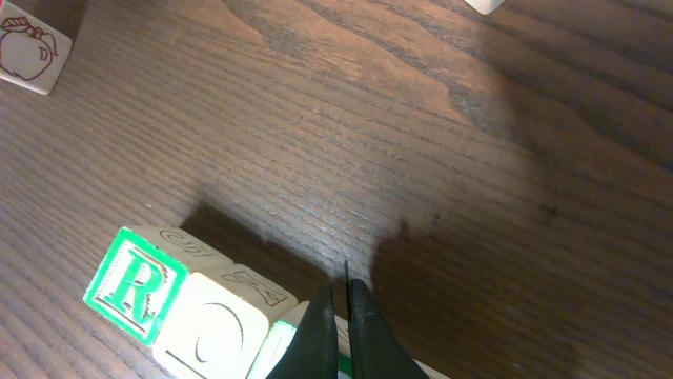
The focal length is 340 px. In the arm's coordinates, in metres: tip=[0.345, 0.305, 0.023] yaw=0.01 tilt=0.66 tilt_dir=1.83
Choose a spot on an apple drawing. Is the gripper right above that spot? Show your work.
Apple drawing: pixel (26, 43)
Spot straight below the gripper: (348, 300)
Error right in the picture ~ -0.138 m
Error up in the picture ~ 0.105 m
Picture right, in the arm's axes = (cos(yaw), sin(yaw)) = (cos(0.01), sin(0.01)) = (1.000, 0.010)
Picture up, in the arm's axes = (-sin(yaw), cos(yaw)) = (-0.010, 1.000)
Move = error right * picture right + error up * picture up = -0.138 * (1.000, 0.010) + 0.105 * (-0.010, 1.000) = (-0.139, 0.104) m
Target = tip + move = (0.345, 0.305) + (-0.139, 0.104) = (0.206, 0.409) m
Length of the move = sqrt((-0.139)**2 + 0.104**2) = 0.174 m
Lined up (within 0.02 m)? 0.174 >= 0.02, so no
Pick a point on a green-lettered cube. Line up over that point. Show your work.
Green-lettered cube: pixel (155, 254)
Spot straight below the gripper: (348, 300)
Error right in the picture ~ -0.058 m
Error up in the picture ~ 0.016 m
Picture right, in the arm's axes = (cos(yaw), sin(yaw)) = (cos(0.01), sin(0.01)) = (1.000, 0.010)
Picture up, in the arm's axes = (-sin(yaw), cos(yaw)) = (-0.010, 1.000)
Move = error right * picture right + error up * picture up = -0.058 * (1.000, 0.010) + 0.016 * (-0.010, 1.000) = (-0.058, 0.015) m
Target = tip + move = (0.345, 0.305) + (-0.058, 0.015) = (0.287, 0.320) m
Length of the move = sqrt((-0.058)**2 + 0.015**2) = 0.060 m
Lined up to begin with (within 0.02 m)? 0.060 >= 0.02, so no
